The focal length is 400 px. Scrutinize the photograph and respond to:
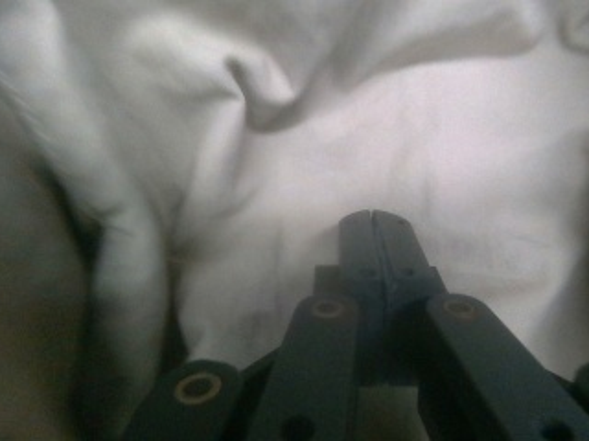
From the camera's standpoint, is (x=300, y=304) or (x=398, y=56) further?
(x=398, y=56)

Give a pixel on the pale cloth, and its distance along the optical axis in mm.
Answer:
[457, 129], 126 mm

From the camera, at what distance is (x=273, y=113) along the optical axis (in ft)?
0.417

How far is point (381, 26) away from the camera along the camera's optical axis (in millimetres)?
119

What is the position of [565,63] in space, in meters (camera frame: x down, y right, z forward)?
(-0.052, 0.089, 0.122)

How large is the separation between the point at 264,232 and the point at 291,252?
0.012 m

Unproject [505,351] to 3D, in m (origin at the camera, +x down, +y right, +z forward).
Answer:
(0.020, 0.033, 0.059)

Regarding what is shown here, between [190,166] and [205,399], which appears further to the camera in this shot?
[190,166]

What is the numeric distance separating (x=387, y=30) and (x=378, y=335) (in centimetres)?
9.1

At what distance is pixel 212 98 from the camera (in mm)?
124

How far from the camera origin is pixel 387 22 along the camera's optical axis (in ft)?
0.388

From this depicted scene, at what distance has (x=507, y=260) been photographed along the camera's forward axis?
120 mm

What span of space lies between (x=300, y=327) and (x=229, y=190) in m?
0.069

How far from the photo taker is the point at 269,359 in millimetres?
70

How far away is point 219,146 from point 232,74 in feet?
0.072

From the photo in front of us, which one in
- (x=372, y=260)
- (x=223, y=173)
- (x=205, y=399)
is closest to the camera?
(x=205, y=399)

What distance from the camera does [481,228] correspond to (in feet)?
0.418

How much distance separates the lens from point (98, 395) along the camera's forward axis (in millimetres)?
108
